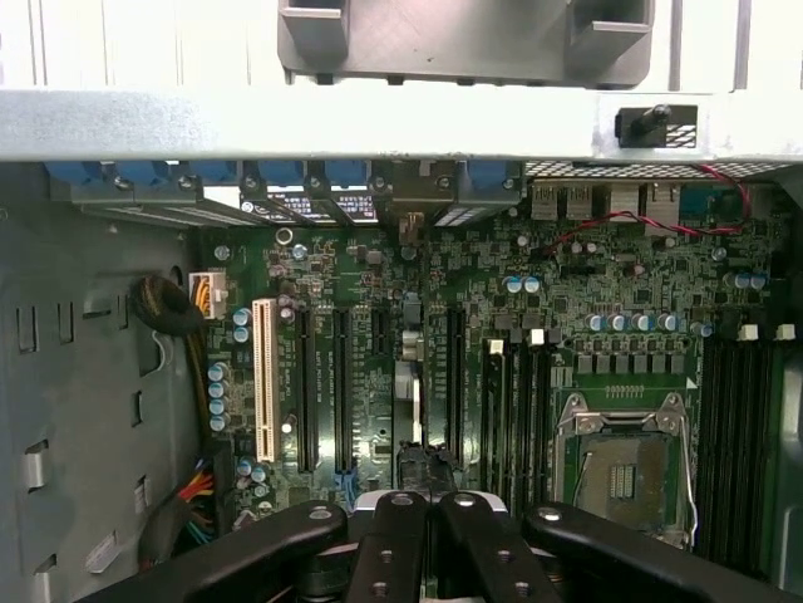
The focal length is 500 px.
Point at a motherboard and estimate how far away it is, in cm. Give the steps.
Position in the image: (525, 348)
Opposite edges: (207, 352), (707, 369)
Span in the image = √((707 - 207)² + (369 - 352)²) = 500 px
Actual span ≈ 27.8 cm
Depth = focal length · actual span / span in the image = 500 · 27.8 / 500 = 27.8 cm
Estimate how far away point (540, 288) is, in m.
0.269
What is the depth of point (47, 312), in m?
0.157
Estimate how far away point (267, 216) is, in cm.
22.0
